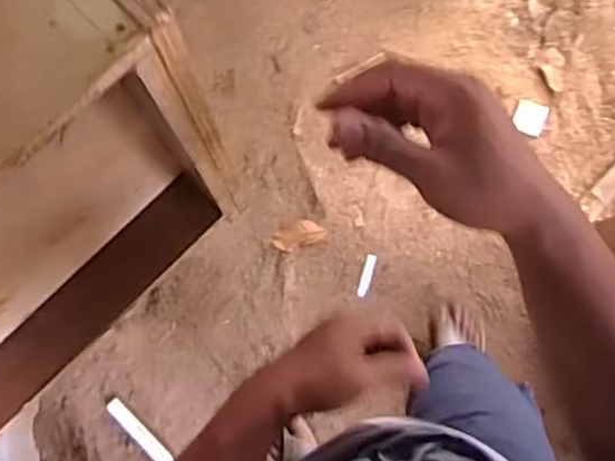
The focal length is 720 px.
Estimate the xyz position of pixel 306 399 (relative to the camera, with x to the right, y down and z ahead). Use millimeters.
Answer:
(0, 134, 575)

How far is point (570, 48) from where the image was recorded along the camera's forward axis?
1615 mm

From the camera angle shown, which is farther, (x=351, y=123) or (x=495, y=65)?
(x=495, y=65)

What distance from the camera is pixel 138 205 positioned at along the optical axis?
0.78 meters

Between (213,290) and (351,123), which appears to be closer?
(351,123)

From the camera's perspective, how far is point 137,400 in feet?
4.81

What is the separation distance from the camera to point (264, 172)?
1.58 m

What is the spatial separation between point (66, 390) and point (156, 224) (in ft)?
2.54

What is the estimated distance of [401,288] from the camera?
152.3cm

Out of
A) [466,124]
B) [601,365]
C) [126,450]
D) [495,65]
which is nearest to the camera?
[466,124]

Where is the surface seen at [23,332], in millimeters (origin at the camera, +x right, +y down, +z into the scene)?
(-301, 108, 778)

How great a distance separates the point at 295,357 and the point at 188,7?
4.192 feet

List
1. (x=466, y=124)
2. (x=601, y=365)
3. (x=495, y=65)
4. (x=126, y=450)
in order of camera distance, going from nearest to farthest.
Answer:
(x=466, y=124) < (x=601, y=365) < (x=126, y=450) < (x=495, y=65)

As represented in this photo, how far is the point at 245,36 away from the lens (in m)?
1.64

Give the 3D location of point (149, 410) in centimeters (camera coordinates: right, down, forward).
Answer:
(-31.8, 36.3, 146.9)

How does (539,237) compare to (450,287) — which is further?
(450,287)

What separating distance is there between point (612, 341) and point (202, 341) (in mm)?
1157

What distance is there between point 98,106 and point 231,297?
3.276ft

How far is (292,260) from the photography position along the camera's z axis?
154.2cm

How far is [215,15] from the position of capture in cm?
167.2

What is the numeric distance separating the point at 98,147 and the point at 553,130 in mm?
1214

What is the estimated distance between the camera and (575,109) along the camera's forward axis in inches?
62.68

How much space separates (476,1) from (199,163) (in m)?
1.25
